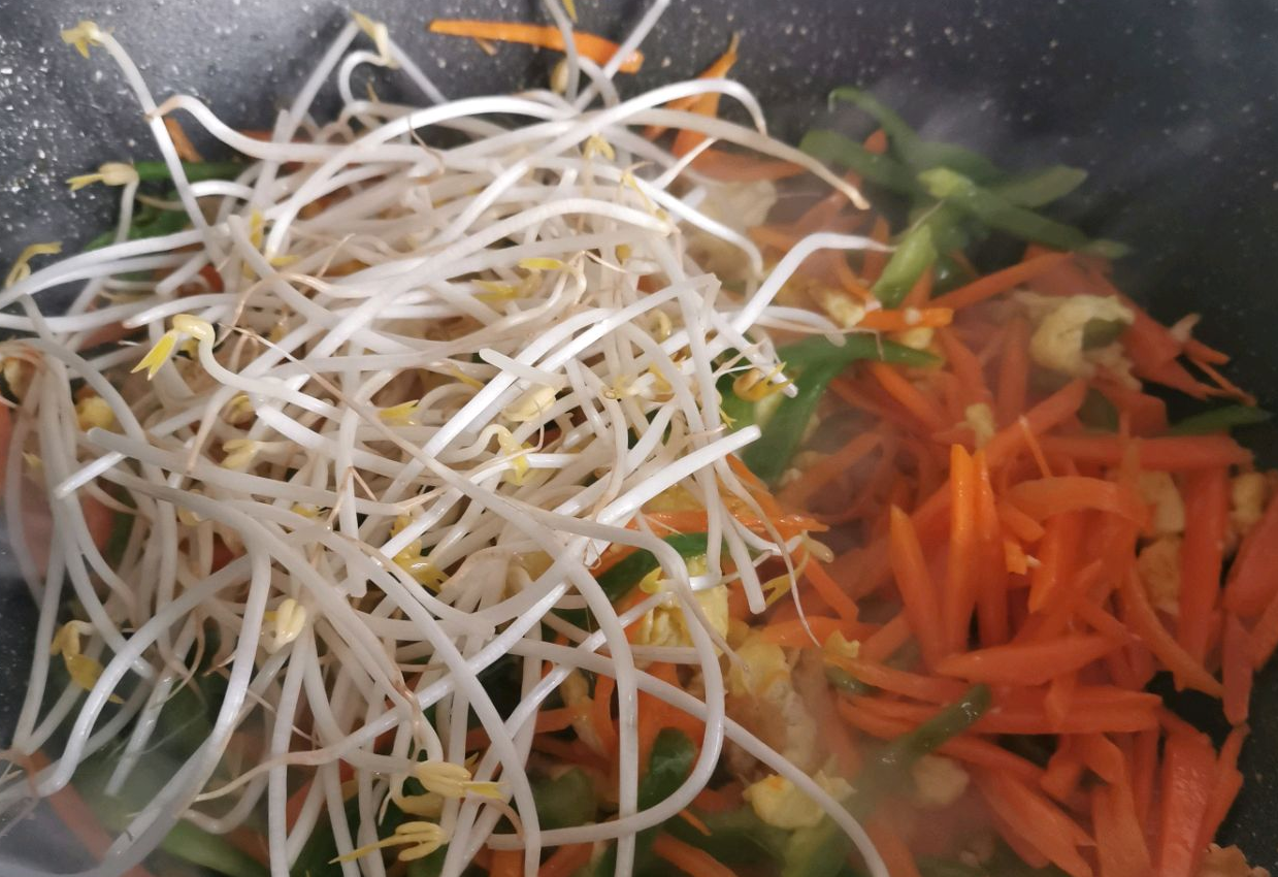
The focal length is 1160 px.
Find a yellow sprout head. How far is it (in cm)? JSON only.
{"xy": [174, 340], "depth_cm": 19.6}
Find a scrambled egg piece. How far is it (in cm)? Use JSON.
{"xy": [772, 702], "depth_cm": 20.7}
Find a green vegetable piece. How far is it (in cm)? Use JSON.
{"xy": [1011, 214], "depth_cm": 25.3}
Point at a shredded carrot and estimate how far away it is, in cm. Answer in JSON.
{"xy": [538, 38], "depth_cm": 26.0}
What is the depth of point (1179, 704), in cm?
22.0
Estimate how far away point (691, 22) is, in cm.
26.0
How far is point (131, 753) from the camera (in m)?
0.204
